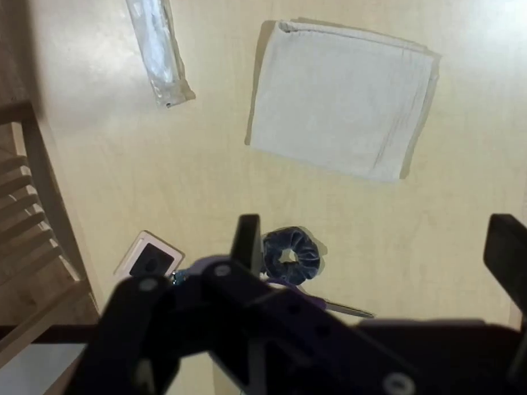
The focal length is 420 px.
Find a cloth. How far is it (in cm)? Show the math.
Position in the image: (342, 100)
Endpoints: (252, 77), (426, 119)
Span in the image = √((426 - 252)² + (119 - 77)²) = 179 px
Real span ≈ 24.8 cm
Distance from the camera = focal length × real span / span in the image = 420 × 24.8 / 179 = 58.2 cm
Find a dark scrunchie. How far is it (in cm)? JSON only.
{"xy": [290, 256], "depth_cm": 69.4}
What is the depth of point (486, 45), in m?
0.54
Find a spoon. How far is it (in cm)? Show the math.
Position in the image: (153, 41)
Endpoints: (139, 47), (175, 37)
Span in the image = √((175 - 139)² + (47 - 37)²) = 37 px
Real span ≈ 5.2 cm
Distance from the camera = focal length × real span / span in the image = 420 × 5.2 / 37 = 59.0 cm
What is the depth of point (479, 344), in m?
0.09
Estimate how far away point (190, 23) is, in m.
0.57
